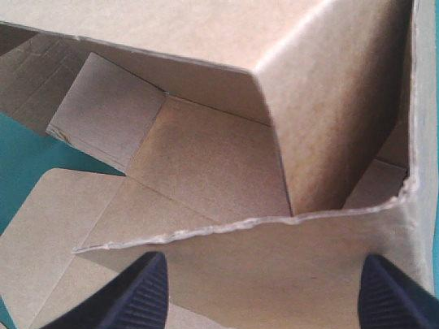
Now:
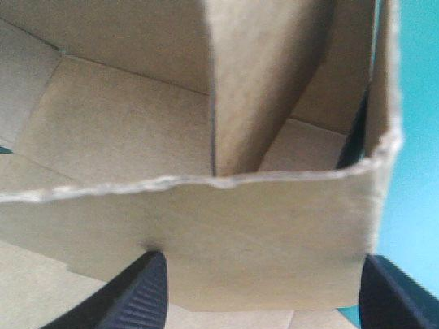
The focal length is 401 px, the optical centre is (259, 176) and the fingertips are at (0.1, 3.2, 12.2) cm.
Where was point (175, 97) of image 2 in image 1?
[256, 132]
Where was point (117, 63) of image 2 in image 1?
[210, 104]
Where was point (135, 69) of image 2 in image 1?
[224, 108]
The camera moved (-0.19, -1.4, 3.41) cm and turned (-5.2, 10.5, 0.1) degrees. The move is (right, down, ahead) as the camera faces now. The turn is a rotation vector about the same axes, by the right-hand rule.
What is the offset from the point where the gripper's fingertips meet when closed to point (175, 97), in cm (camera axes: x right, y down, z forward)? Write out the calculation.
Match in image 1: (256, 132)
Lens distortion: small
Corrected for the turn = (256, 132) rotated by (5.2, -10.5, -0.1) degrees = (181, 93)
Disparity in x = 181 - 175 = 6 px, too small to triangulate
Depth ≈ 30.0 cm
Right of the camera = (x - centre x) * depth / focal length = (175 - 259) * 30.0 / 401 = -6.3 cm
Down from the camera = (y - centre y) * depth / focal length = (97 - 176) * 30.0 / 401 = -5.9 cm
From the fingertips = (right, down, depth) - fingertips = (-6.3, -5.9, 30.0) - (0.1, 3.2, 12.2) = (-6.4, -9.1, 17.8) cm
Would closing now pinch that exact spot? no
